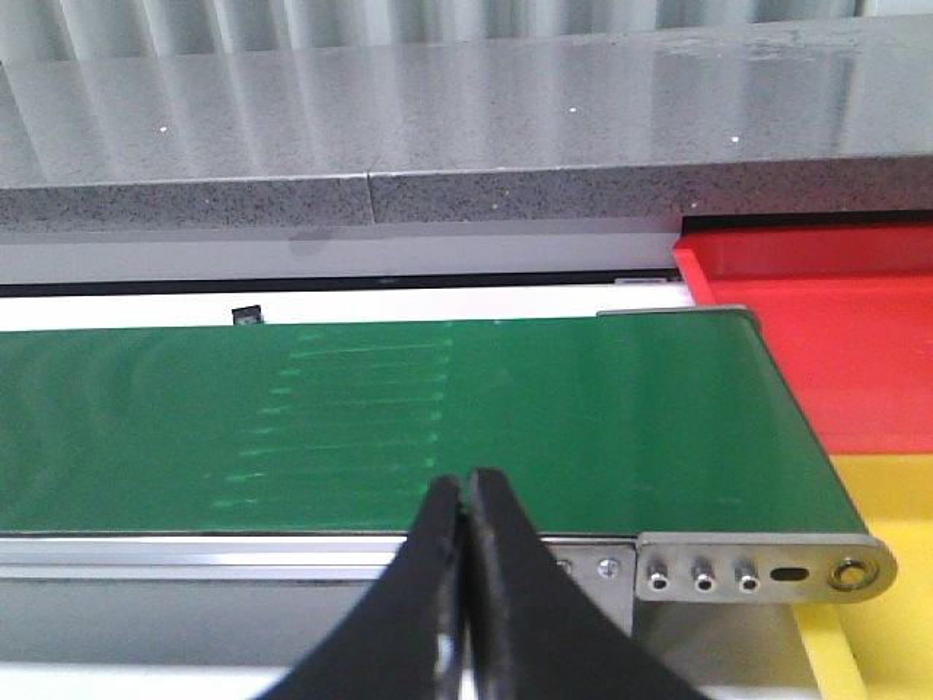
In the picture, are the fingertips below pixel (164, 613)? no
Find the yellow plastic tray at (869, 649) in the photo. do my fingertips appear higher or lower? higher
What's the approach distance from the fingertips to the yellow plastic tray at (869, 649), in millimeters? 114 mm
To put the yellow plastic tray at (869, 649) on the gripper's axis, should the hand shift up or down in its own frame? down
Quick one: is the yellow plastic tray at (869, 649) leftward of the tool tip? no
